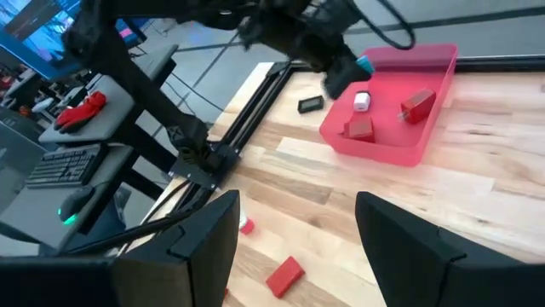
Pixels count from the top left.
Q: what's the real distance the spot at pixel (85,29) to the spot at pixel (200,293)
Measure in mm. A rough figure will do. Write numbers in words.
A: four hundred eighty-three millimetres
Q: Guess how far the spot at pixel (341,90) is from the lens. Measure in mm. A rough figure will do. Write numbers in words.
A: three hundred ninety-one millimetres
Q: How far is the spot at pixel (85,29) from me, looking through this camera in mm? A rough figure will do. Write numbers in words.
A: four hundred six millimetres
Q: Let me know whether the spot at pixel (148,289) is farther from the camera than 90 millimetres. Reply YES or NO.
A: NO
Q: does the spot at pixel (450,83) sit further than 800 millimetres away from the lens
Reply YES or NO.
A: NO
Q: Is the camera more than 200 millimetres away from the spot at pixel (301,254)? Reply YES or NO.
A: YES
